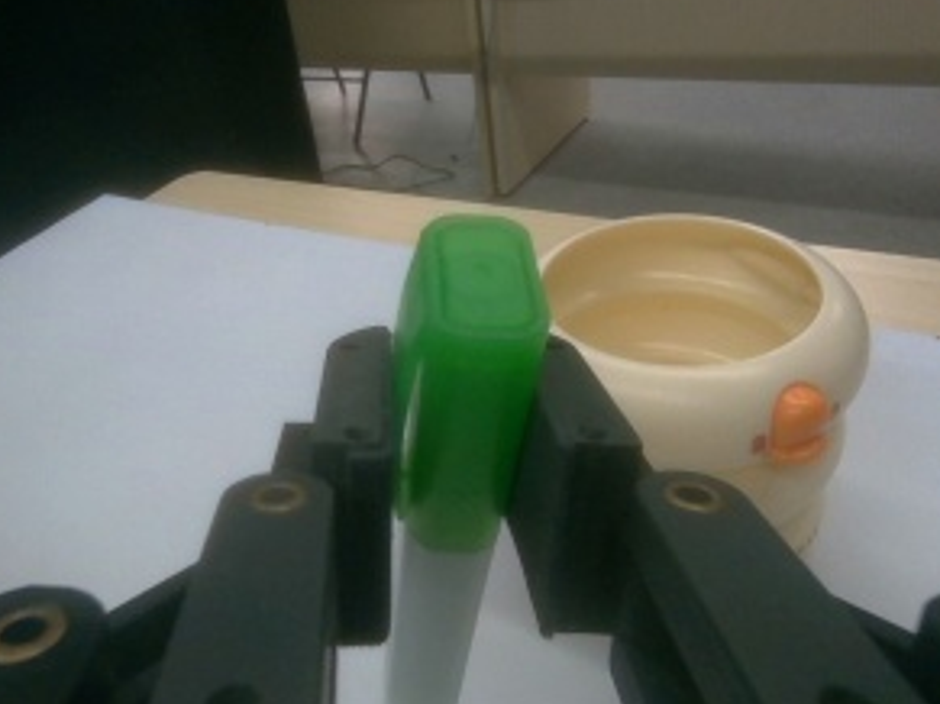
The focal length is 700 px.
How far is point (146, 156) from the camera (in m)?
1.182
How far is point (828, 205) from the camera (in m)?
1.538
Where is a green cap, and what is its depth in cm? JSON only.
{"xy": [460, 418], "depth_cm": 8.6}
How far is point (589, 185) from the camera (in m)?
1.787
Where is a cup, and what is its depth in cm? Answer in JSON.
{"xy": [712, 318], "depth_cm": 24.2}
